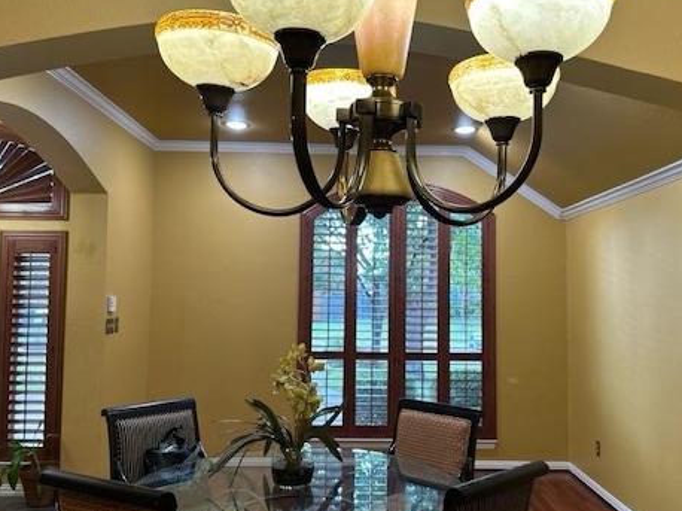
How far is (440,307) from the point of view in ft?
18.2

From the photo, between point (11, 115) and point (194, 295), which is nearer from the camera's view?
point (11, 115)

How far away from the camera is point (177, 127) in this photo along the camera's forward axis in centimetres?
505

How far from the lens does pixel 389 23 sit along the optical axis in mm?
1416

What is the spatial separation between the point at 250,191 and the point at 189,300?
1.04 m

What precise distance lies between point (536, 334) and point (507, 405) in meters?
0.65

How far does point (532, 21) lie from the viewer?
3.87 ft

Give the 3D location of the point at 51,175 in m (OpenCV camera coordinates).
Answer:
(-2.09, -0.58, 4.87)

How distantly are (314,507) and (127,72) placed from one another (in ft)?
8.55

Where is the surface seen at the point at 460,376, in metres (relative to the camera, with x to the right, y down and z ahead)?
(1.01, 1.02, 5.51)

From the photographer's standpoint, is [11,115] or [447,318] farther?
[447,318]

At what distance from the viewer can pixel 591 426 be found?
497 centimetres

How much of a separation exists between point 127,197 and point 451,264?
2.64 m

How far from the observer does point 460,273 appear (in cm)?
556

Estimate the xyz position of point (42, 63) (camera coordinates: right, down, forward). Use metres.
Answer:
(-0.93, -0.60, 2.10)

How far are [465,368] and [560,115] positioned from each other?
8.45 ft

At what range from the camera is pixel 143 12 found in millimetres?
1905

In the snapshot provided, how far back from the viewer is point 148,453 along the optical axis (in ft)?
10.1

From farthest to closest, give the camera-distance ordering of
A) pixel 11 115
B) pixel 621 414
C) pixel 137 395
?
1. pixel 137 395
2. pixel 621 414
3. pixel 11 115

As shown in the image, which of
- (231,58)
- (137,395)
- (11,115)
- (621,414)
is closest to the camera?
(231,58)

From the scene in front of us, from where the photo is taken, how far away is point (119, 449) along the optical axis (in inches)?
117

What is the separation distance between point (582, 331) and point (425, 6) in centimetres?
393

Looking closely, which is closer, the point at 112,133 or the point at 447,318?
the point at 112,133
